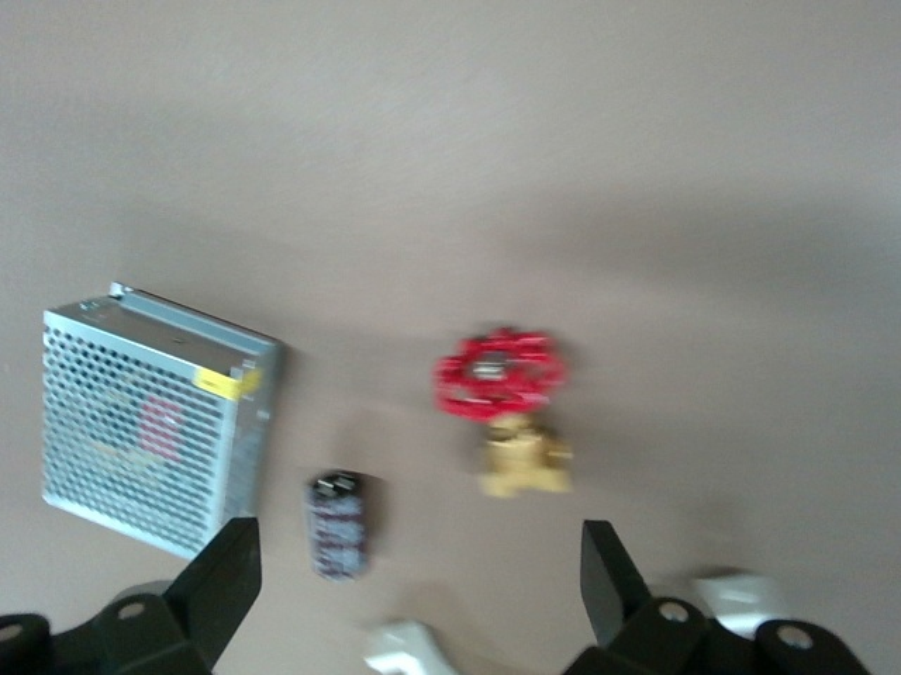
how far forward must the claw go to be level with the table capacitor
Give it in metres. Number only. 0.096
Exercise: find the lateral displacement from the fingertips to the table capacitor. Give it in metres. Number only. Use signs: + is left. 0.045
